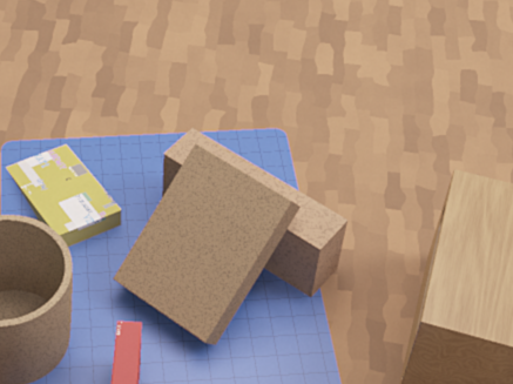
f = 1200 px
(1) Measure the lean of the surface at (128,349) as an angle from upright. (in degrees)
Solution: 90
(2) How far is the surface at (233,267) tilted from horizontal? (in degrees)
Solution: 36
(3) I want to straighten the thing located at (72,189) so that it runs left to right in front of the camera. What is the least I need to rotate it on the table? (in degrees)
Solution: 58
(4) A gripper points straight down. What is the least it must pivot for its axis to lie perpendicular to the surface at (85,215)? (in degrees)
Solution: 11
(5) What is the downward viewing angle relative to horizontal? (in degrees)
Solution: 49
